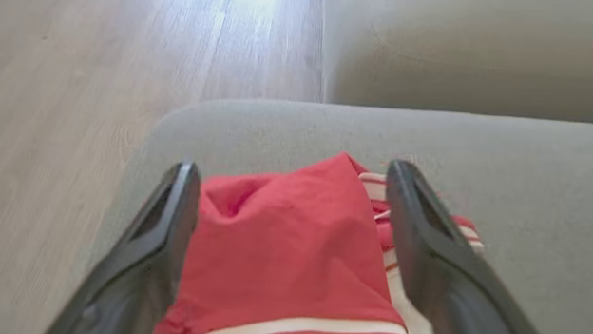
Prompt: Who is nearer to the camera, the surface at x=162, y=9 or the surface at x=345, y=265?
Response: the surface at x=345, y=265

Prompt: Farther one, the surface at x=77, y=191 or the surface at x=162, y=35?
Response: the surface at x=162, y=35

Prompt: Tell me the distance from the camera to the surface at x=313, y=289.
Response: 29.5 centimetres

Prompt: In terms of distance from the camera, does the surface at x=2, y=105 exceed the surface at x=537, y=24?
Response: yes

